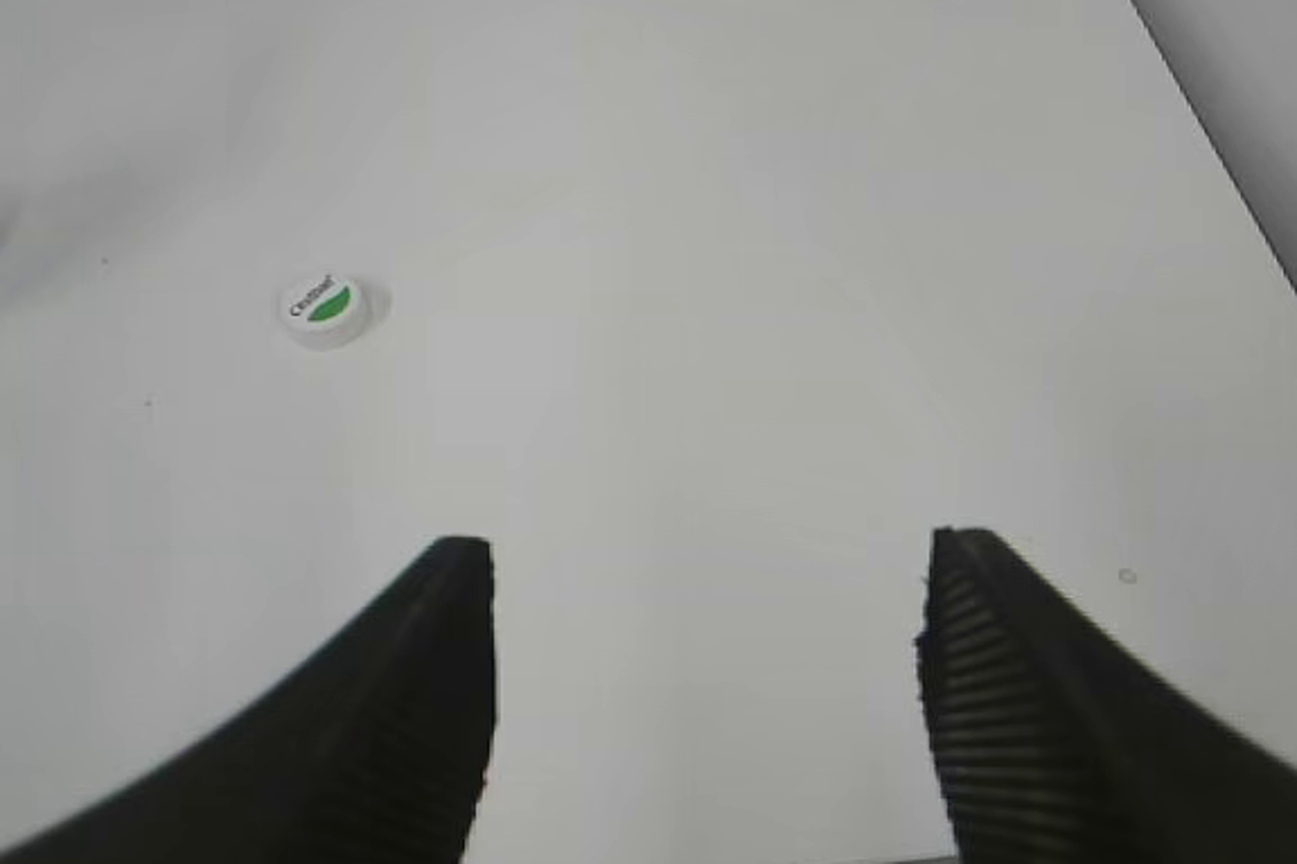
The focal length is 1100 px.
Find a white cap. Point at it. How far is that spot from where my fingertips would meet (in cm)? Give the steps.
Where the fingertips would meet: pixel (716, 615), depth ≈ 12.1 cm
White cap: pixel (323, 310), depth ≈ 43.6 cm
Ahead = object depth - fingertip depth = 43.6 - 12.1 = 31.5 cm
Right of the fingertips ≈ -15.7 cm
Down from the fingertips ≈ -5.4 cm
Straight-line distance = √(ahead² + right² + down²) = √(31.5² + (-15.7)² + (-5.4)²) = 35.6 cm
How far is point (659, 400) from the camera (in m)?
0.426
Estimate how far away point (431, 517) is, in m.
0.389
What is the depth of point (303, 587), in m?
0.371
